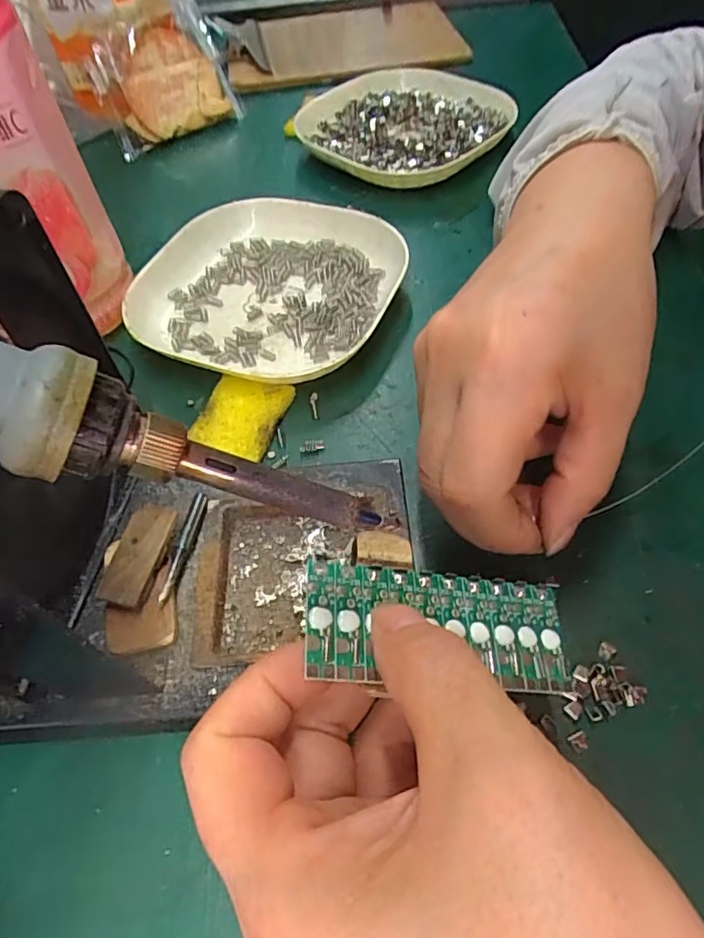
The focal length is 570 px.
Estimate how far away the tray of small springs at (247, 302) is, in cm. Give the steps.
Opposite edges: (127, 291), (398, 291)
Real span ≈ 15.3 cm
Span in pixels = 398 - 127 = 271 px
Depth = focal length × real span / span in pixels = 570 × 15.3 / 271 = 32.2 cm
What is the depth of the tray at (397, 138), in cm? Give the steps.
Opposite edges: (293, 119), (517, 119)
Real span ≈ 16.6 cm
Span in pixels = 517 - 293 = 224 px
Depth = focal length × real span / span in pixels = 570 × 16.6 / 224 = 42.2 cm
